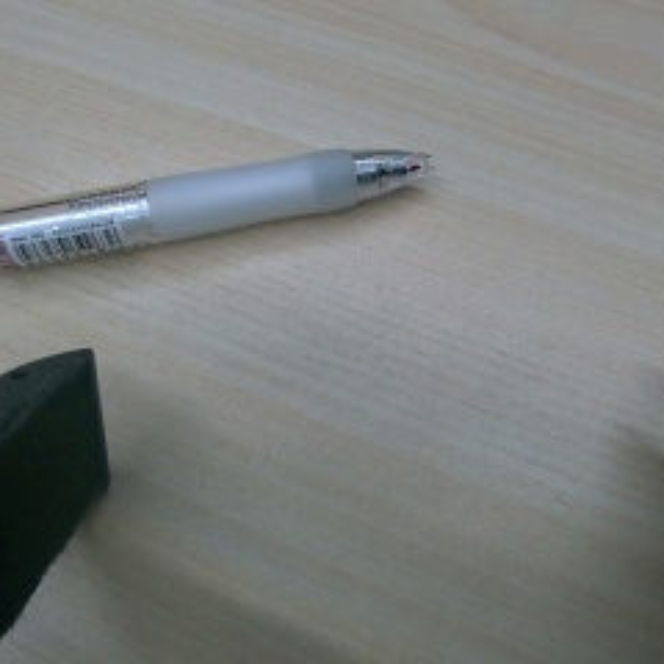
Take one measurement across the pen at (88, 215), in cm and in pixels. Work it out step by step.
True size ~ 1.2 cm
Opposite edges: (85, 193), (95, 253)
Size in the image = sqrt((95 - 85)**2 + (253 - 193)**2) = 61 px
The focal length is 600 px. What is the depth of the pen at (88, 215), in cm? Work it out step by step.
Depth = focal length * true size / size in the image = 600 * 1.2 / 61 = 11.8 cm
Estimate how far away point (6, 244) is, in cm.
11.0
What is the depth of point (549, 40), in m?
0.147
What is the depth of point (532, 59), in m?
0.144
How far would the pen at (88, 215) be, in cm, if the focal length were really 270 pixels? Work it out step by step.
Depth = focal length * true size / size in the image = 270 * 1.2 / 61 = 5.3 cm
